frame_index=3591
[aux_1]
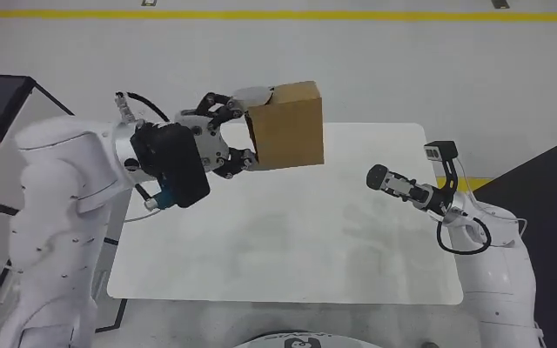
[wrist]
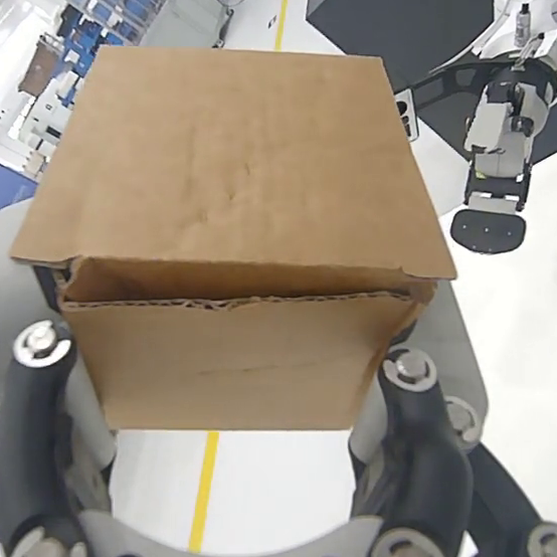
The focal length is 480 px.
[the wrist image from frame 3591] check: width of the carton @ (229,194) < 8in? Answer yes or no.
Yes
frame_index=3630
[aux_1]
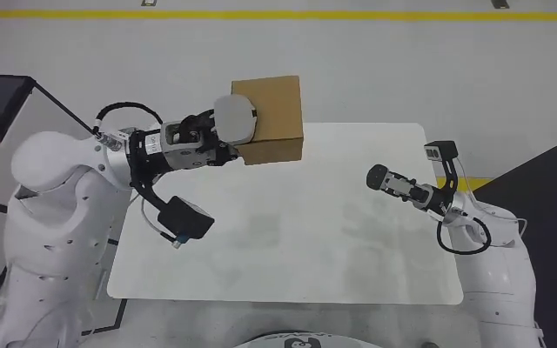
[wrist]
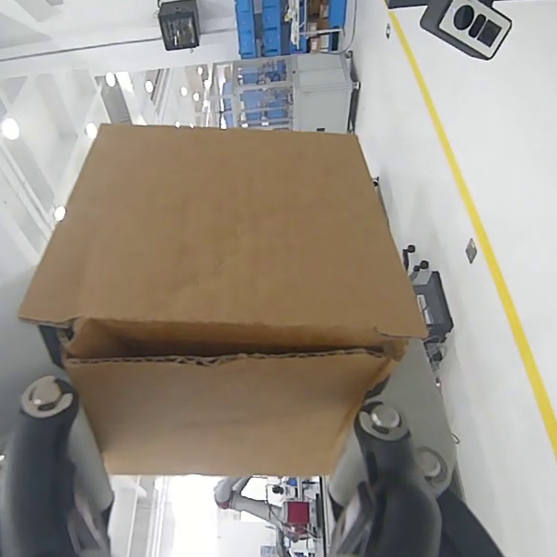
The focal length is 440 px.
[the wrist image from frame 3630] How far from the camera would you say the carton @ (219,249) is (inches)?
The depth at the carton @ (219,249) is 4.2in.
